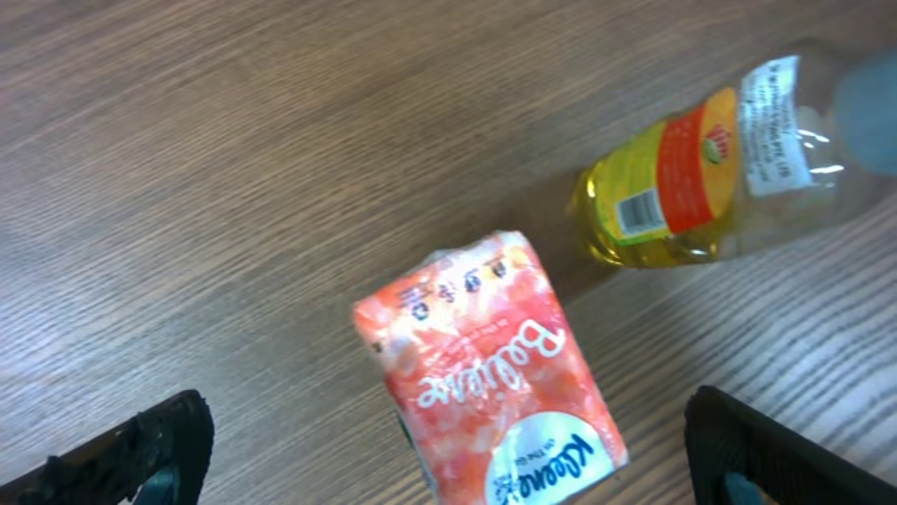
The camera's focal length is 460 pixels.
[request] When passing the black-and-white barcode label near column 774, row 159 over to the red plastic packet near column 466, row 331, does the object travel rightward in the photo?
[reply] no
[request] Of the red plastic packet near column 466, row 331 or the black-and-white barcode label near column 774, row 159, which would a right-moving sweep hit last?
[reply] the black-and-white barcode label
